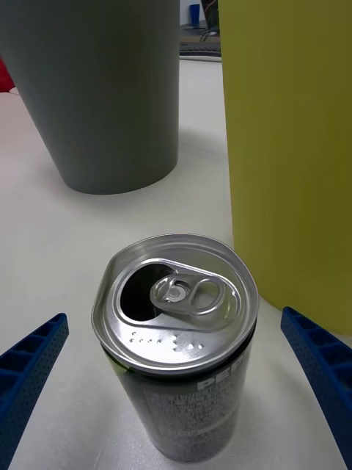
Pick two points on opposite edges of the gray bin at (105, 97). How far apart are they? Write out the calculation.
True span ≈ 15.9 cm
Edges: (22, 96), (177, 96)
Apparent span = 177 − 22 = 155 px
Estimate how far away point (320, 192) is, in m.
0.13
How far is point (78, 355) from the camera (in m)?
0.18
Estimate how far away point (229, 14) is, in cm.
12.3
